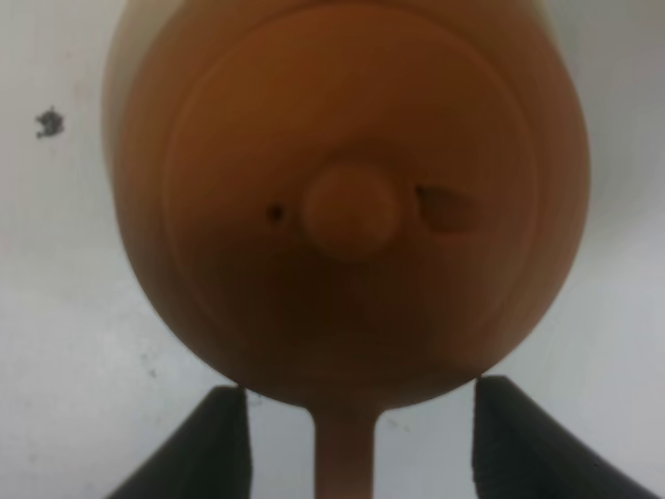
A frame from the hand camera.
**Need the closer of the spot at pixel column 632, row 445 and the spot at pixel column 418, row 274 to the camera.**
The spot at pixel column 418, row 274.

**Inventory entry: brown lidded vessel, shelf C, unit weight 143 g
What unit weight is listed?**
The listed unit weight is 143 g.

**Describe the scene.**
A round, brownish-orange vessel with a knobbed lid sits on a pale surface with a few dark specks. A narrow part of the same colour extends from it between two dark, open gripper fingers.

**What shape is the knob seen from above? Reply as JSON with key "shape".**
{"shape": "round"}

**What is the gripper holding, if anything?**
Nothing visibly gripped; fingers are open

